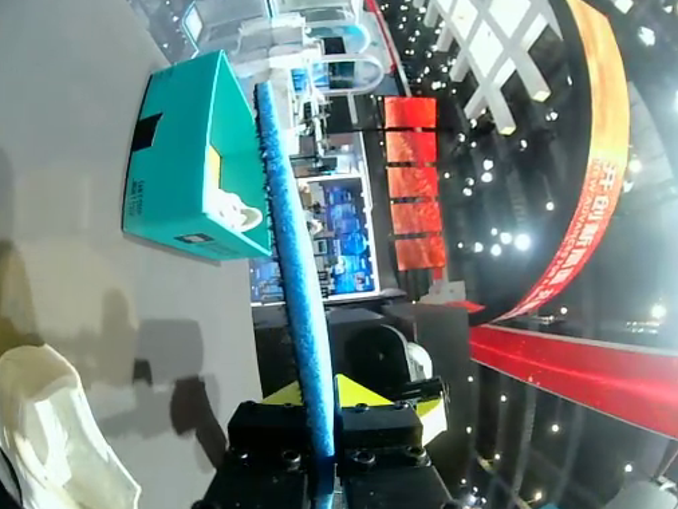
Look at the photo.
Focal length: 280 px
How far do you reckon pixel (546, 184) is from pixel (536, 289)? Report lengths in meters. Pixel (546, 184) and pixel (536, 289) sit about 1.92 m from each other.
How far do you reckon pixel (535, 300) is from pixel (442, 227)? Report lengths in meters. Pixel (535, 300) and pixel (442, 227) sit about 3.07 m from each other.
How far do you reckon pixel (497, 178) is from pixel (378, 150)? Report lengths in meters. Pixel (497, 178) and pixel (378, 150) sit about 2.97 m from each other.
